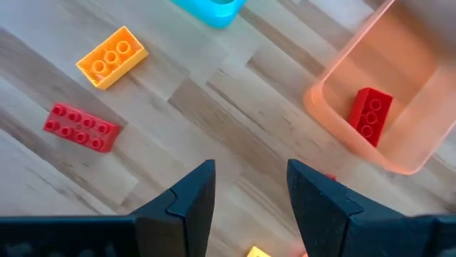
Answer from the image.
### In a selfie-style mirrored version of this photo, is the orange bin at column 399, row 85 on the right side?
no

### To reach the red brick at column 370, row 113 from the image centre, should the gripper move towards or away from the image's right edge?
towards

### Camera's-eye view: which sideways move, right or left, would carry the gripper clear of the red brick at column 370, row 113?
left

